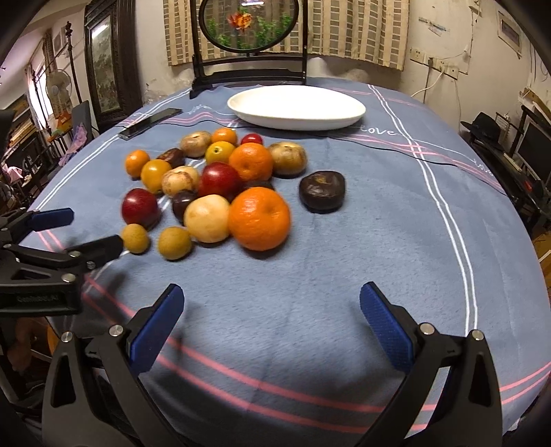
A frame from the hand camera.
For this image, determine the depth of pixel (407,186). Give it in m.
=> roughly 0.211 m
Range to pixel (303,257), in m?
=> roughly 0.154 m
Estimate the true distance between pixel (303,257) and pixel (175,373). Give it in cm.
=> roughly 11.8 cm
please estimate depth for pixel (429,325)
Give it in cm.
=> roughly 6.1 cm
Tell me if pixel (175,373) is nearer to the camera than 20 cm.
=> yes
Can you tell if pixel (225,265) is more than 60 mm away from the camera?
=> yes
